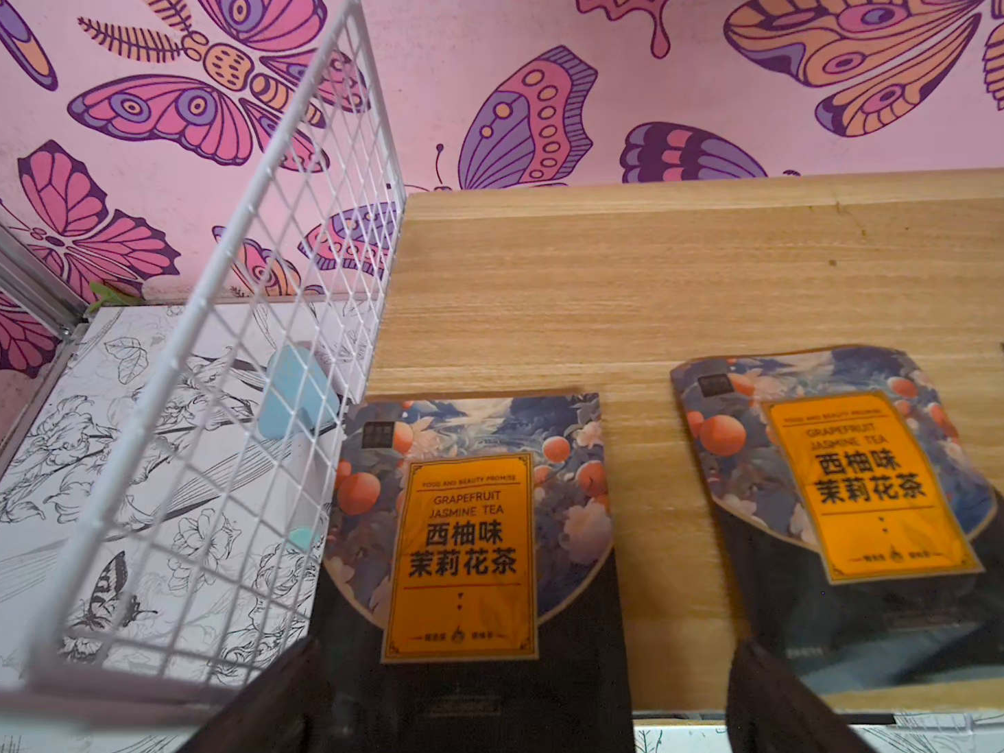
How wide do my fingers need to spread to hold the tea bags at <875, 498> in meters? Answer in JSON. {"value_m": 0.076}
